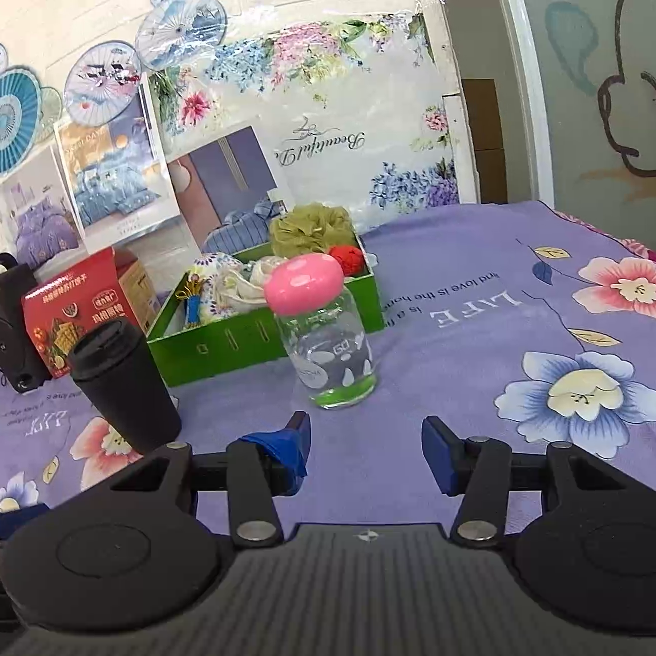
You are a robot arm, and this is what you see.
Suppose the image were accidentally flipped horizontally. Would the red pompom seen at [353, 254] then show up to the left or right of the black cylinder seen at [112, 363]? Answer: Left
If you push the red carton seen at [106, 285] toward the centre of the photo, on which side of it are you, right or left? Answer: Left
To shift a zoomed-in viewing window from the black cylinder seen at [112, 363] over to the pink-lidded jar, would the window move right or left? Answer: Right
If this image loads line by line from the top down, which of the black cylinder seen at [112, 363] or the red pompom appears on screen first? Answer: The red pompom
